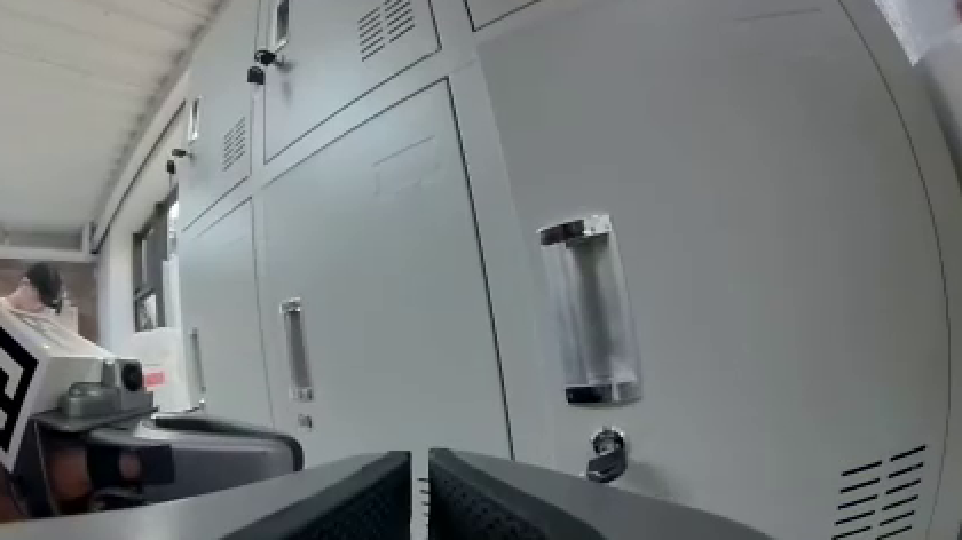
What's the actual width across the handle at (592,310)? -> I'd say 1.7 inches.
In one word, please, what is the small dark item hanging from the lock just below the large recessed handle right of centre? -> Key
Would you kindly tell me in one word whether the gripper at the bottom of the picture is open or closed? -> Closed
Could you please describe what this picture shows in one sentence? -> A gripper's dark jaws are in front of a bank of grey metal lockers with recessed handles, locks and vent slots, while part of a person and some equipment can be seen at the left.
